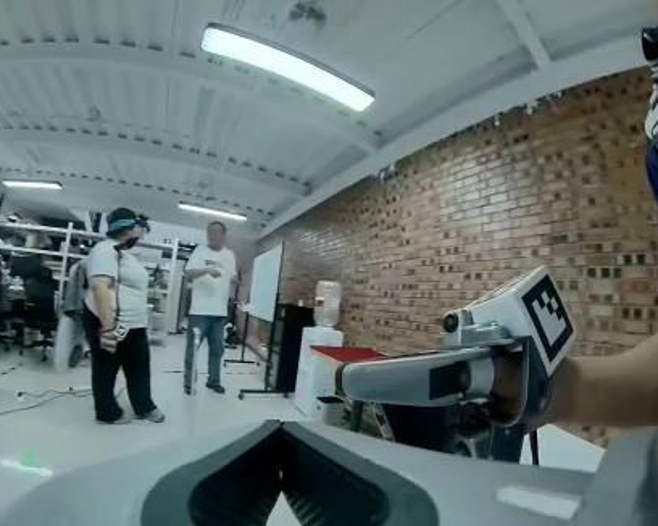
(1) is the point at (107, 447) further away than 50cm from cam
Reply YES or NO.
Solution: YES.
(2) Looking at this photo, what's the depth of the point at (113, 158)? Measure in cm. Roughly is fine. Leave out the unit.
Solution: 262
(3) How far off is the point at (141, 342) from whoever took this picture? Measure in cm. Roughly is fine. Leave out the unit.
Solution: 120
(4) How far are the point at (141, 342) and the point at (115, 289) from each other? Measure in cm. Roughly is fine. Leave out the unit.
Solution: 40
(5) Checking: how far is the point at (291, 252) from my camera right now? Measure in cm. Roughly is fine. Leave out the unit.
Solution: 374
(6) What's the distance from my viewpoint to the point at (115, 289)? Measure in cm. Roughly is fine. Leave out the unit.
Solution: 105
